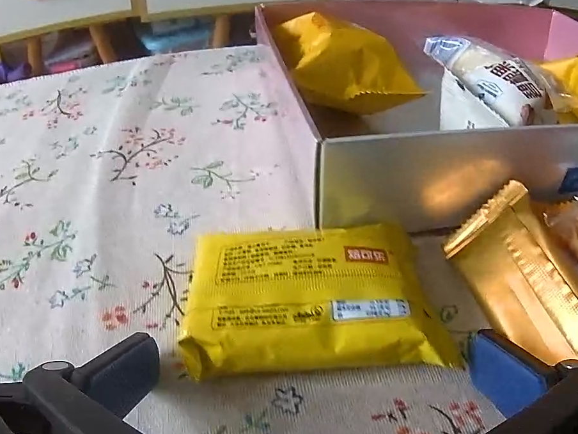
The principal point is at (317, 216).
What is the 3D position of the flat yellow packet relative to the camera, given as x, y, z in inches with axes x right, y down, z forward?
(-0.1, 0.9, 5.6)
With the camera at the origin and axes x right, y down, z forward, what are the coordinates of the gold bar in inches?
(2.8, 0.8, 5.7)
